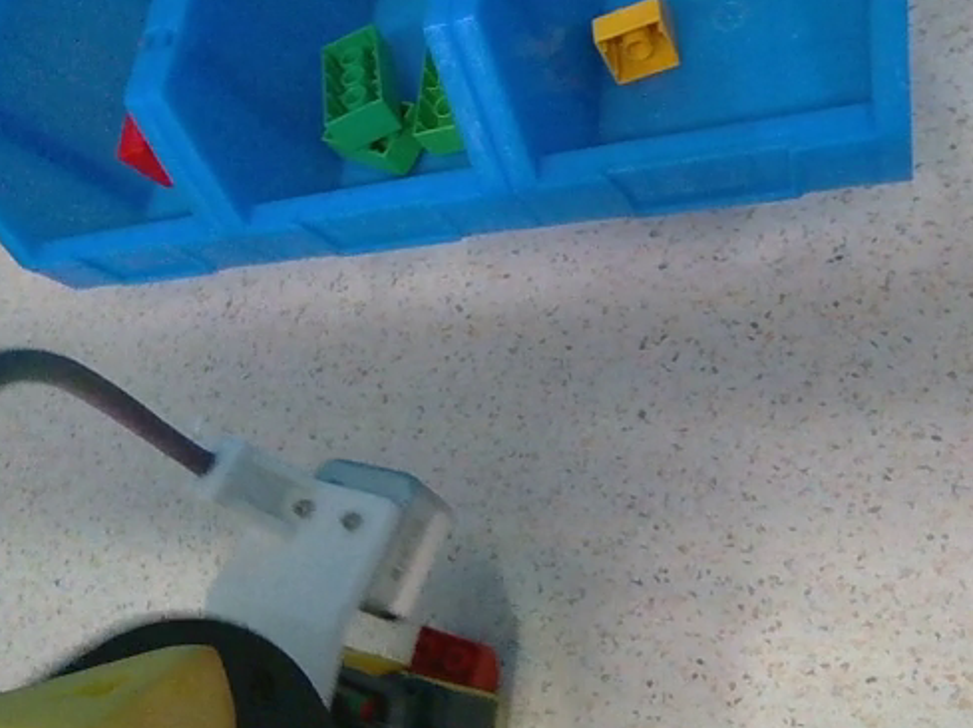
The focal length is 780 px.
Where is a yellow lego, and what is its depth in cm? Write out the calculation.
Position in the image: (631, 34)
Opposite edges: (625, 8), (647, 74)
Size in the image = sqrt((647 - 625)^2 + (74 - 8)^2) = 70 px
Physical size: about 3.3 cm
Depth = focal length * physical size / size in the image = 780 * 3.3 / 70 = 36.8 cm
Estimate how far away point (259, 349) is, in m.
0.418
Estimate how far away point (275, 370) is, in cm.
40.8
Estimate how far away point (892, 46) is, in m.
0.245
